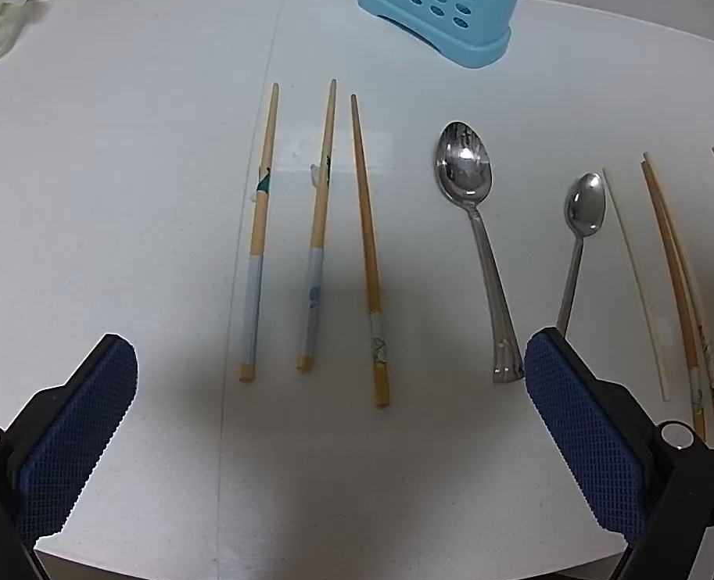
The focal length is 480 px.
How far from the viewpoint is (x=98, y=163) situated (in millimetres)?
320

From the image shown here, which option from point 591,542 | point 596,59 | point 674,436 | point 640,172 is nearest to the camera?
point 674,436

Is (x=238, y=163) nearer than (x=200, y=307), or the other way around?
(x=200, y=307)

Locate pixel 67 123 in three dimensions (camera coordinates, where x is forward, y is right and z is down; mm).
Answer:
(336, -245, -132)

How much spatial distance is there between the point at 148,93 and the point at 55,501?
37.4cm

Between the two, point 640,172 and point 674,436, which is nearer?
point 674,436

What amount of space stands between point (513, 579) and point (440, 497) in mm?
69

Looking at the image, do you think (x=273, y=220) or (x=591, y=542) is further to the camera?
(x=273, y=220)

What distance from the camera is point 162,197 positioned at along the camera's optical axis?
31.2cm

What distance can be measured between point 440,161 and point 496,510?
22.9cm

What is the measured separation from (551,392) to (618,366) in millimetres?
227

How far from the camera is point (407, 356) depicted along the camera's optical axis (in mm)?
279

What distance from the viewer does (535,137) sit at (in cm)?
36.3

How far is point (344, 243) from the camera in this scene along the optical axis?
308 mm

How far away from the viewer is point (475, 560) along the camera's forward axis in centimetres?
23.0

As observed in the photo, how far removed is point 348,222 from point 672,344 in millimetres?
250

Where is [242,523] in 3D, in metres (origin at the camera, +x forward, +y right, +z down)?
(0.230, -0.057, 0.126)

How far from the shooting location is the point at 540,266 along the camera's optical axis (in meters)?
0.311

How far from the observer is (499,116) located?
371 mm

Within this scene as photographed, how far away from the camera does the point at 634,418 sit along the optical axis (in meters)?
0.076

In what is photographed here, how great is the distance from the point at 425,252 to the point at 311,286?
0.077 metres

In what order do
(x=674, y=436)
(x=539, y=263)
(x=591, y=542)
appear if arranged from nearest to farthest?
(x=674, y=436) → (x=591, y=542) → (x=539, y=263)

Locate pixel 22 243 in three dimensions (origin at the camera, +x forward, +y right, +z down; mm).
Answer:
(285, -239, -24)
